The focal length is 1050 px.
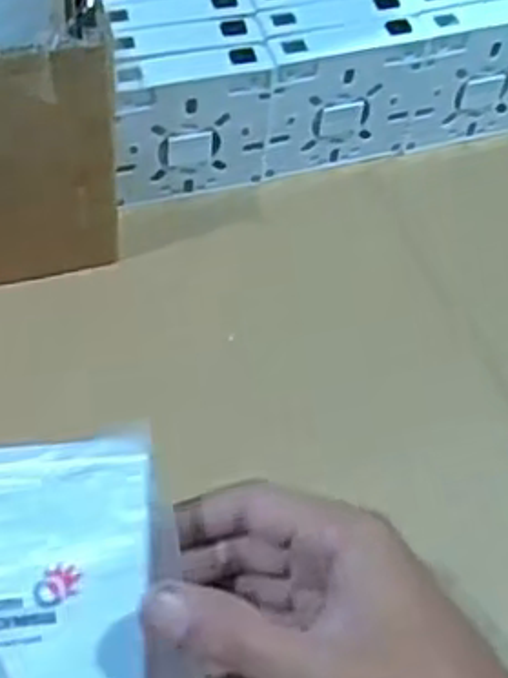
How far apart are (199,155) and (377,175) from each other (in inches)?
4.52

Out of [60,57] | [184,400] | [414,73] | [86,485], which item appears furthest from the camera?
[414,73]

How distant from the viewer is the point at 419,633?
1.107 ft

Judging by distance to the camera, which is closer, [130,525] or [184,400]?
[130,525]

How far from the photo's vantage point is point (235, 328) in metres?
0.53

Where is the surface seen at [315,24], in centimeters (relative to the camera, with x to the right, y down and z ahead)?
(3.2, -16.4, 53.3)

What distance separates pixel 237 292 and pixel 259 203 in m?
0.06

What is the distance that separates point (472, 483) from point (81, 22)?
271mm

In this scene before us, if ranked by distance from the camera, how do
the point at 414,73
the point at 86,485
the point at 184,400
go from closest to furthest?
the point at 86,485
the point at 184,400
the point at 414,73

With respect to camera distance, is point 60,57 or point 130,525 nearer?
point 130,525

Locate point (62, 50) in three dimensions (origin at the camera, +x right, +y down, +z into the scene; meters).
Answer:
(-0.077, -0.116, 0.412)

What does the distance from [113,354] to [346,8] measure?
22.1 cm

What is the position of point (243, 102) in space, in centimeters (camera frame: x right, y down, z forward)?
(-0.6, -12.1, 52.8)

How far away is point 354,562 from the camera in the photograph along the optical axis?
1.152ft

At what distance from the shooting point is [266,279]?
21.43 inches

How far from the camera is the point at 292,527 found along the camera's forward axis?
37.7 centimetres

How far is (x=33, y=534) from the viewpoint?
0.34 metres

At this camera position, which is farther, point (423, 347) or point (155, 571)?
point (423, 347)

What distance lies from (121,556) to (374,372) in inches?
8.21

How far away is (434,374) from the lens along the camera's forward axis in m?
0.52

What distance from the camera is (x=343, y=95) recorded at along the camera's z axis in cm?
54.8

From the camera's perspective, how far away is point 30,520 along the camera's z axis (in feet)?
1.12

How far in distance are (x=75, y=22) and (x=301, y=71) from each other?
146 mm
